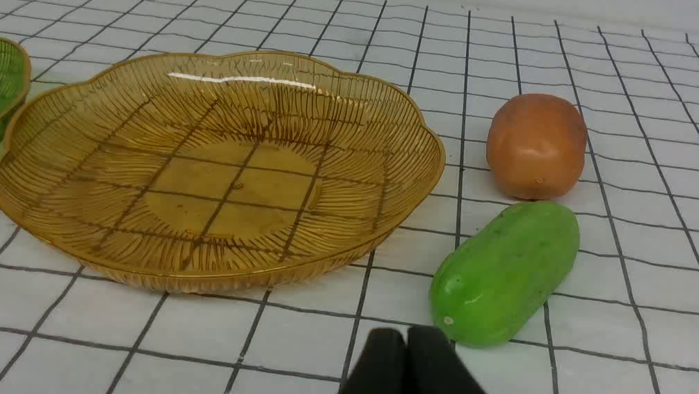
Kindly provide the distance between the point at 67,122 and the point at 150,3. [m] A rough figure will do.
0.29 meters
Based on this photo, what's the distance between the point at 141,165 and the point at 506,166? [m] A rough figure will do.
0.23 meters
depth of the point at 67,122
[m] A rough figure will do.
0.41 meters
Which of the point at 92,175 and the point at 120,291 is the camera farther from?
the point at 92,175
The point at 141,165 is how far from the camera? [m] A rough figure will do.
0.42 meters
From where this photo was taken, how far away is the point at 505,111? [m] A rough figure will do.
0.40 meters
